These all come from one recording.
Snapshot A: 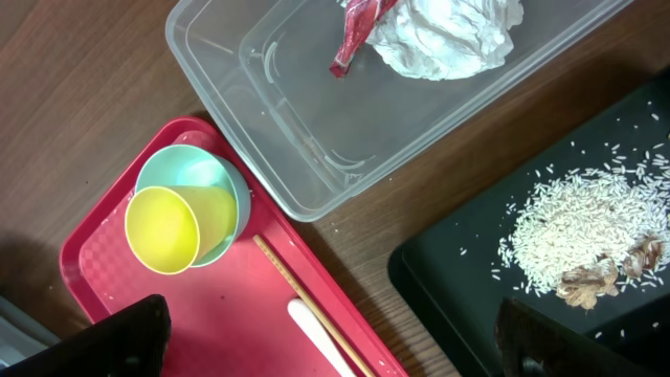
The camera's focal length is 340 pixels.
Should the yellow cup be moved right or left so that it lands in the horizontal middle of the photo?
right
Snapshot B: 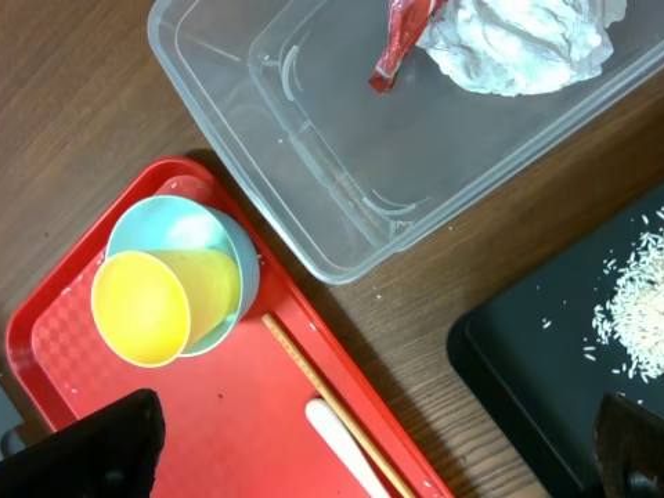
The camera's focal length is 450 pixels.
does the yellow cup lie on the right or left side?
left
